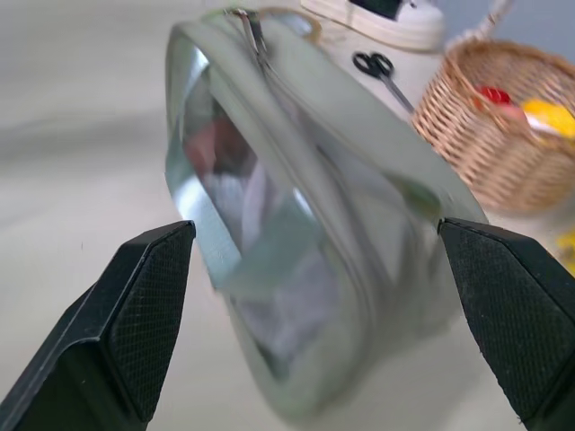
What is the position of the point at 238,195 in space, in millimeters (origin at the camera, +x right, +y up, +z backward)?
(-22, 10, -180)

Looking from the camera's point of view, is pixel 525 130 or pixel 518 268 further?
pixel 525 130

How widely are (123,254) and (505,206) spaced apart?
39.7 centimetres

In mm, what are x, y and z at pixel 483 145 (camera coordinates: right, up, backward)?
(195, 67, -340)

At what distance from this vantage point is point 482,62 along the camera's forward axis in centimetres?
43.4

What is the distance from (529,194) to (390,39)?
1.208 feet

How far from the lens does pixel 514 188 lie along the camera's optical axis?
1.147ft

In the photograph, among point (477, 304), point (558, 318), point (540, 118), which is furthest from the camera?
point (540, 118)

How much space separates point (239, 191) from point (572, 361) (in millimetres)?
144

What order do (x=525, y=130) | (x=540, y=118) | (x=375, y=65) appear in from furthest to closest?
(x=375, y=65)
(x=540, y=118)
(x=525, y=130)

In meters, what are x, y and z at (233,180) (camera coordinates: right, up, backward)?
(-0.025, 0.018, -0.185)

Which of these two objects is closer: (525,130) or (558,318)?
(558,318)

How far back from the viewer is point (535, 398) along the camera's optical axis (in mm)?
64

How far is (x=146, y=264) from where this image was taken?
0.071m

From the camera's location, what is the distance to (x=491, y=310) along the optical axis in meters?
0.077

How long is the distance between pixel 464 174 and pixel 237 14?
11.13 inches

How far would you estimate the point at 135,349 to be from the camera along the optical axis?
0.065 meters

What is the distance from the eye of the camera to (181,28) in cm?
19.6

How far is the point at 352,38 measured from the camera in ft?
1.943

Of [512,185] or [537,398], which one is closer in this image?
[537,398]

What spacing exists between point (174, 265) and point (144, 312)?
0.019m

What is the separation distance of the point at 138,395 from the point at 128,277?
2.2 centimetres

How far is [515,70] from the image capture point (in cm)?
43.9
